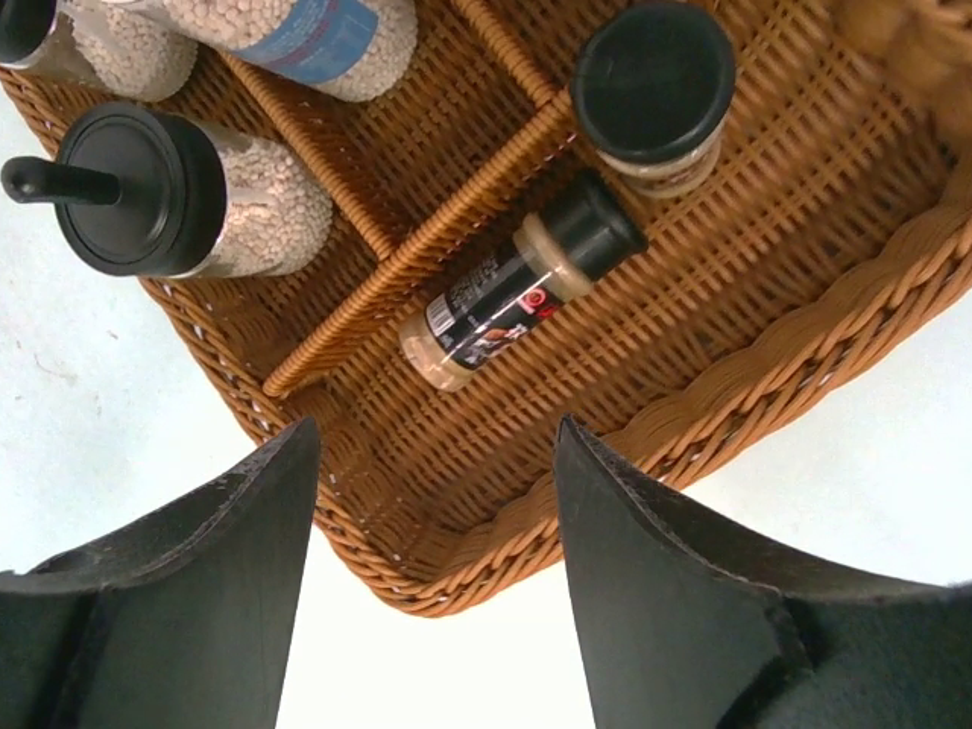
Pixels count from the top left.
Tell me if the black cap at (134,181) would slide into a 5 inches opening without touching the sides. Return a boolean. true
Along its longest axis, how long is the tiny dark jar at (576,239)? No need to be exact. about 4 inches
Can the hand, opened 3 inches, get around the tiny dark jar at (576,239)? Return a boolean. true
